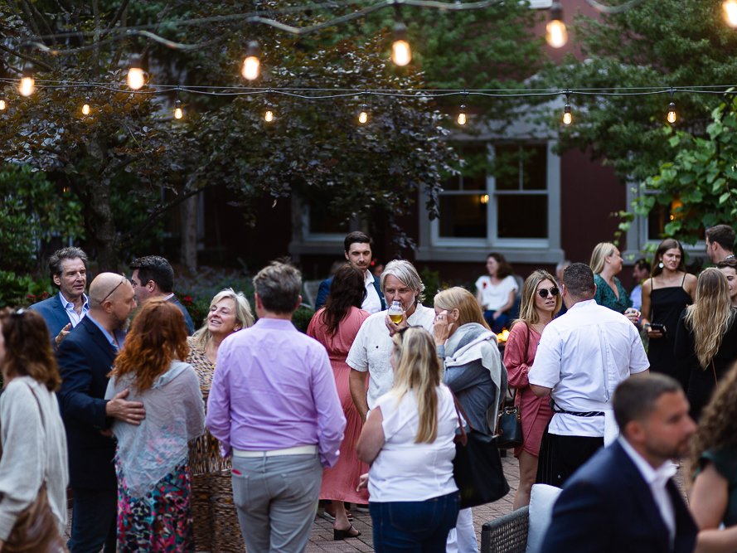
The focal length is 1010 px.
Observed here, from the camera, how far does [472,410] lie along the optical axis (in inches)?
231

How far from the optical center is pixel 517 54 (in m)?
15.9

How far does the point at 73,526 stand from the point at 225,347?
4.33 feet

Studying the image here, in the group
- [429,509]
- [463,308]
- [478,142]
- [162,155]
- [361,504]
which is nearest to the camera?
[429,509]

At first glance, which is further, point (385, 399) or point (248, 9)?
point (248, 9)

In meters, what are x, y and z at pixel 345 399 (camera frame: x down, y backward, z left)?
(0.87, -7.14, 0.16)

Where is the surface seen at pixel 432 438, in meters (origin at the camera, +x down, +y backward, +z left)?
(0.75, -4.69, -0.30)

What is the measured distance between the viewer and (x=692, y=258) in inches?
591

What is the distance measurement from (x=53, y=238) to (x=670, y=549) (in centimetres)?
1312

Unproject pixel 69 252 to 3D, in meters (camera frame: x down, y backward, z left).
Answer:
(-0.17, -7.12, 2.12)

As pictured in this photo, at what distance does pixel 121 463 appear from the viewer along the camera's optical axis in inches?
200

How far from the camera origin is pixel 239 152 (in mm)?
11139

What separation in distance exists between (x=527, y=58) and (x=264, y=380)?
12.5 meters

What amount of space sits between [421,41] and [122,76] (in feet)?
19.8

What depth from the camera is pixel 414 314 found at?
22.3 feet

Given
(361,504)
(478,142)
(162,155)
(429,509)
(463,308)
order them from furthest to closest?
1. (478,142)
2. (162,155)
3. (361,504)
4. (463,308)
5. (429,509)

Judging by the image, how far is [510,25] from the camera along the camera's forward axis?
16.2 m

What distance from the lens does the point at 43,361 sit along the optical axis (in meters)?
4.38

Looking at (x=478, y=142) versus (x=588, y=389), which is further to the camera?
(x=478, y=142)

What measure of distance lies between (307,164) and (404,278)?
15.2ft

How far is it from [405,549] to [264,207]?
54.7 feet

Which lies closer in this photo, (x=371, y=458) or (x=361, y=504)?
(x=371, y=458)

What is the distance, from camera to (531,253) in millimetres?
18537
